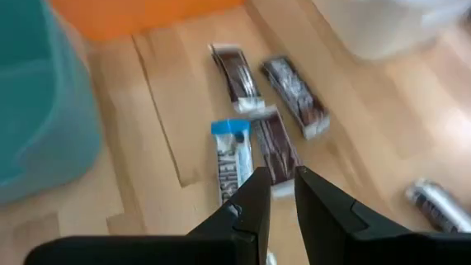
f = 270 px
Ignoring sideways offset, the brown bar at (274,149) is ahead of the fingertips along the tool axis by 0.100 m.
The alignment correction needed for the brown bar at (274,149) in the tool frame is 0.002 m to the left and 0.030 m down.
